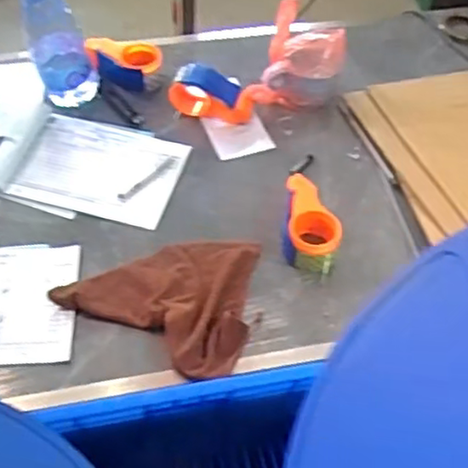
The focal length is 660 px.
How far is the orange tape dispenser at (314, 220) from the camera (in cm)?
107.0
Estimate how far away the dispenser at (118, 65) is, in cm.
129.1
